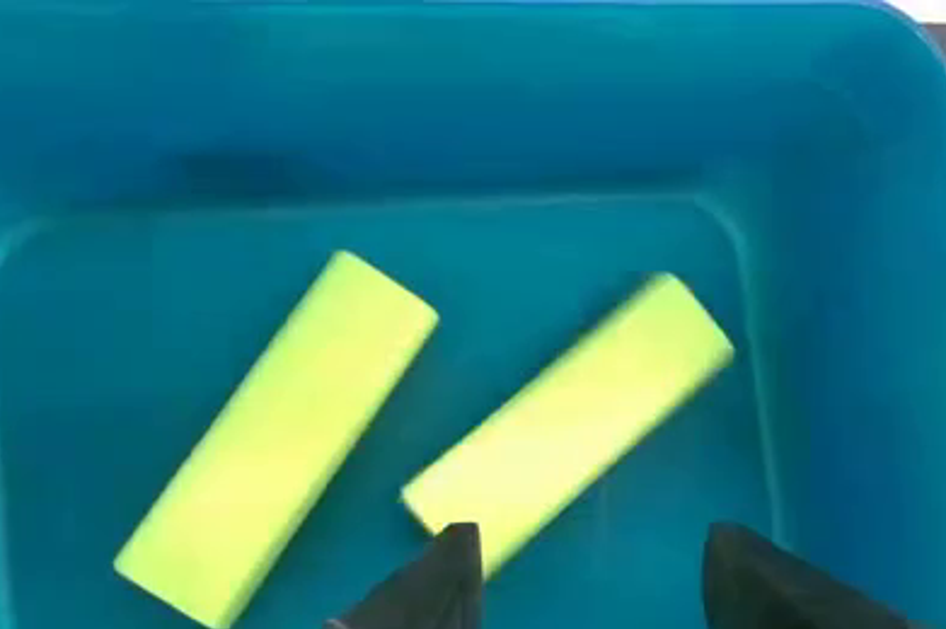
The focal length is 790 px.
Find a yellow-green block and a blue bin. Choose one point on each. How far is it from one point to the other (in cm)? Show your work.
Yellow-green block: pixel (240, 494), depth: about 15.2 cm
Blue bin: pixel (73, 172), depth: about 14.4 cm
Offset across the image: about 6.6 cm
Depth offset = 15.2 - 14.4 = 0.8 cm
Total distance = sqrt(offset across the image^2 + depth offset^2) = sqrt(6.6^2 + 0.8^2) = 6.6 cm
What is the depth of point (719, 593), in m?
0.099
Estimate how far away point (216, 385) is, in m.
0.165
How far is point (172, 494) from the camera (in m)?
0.148
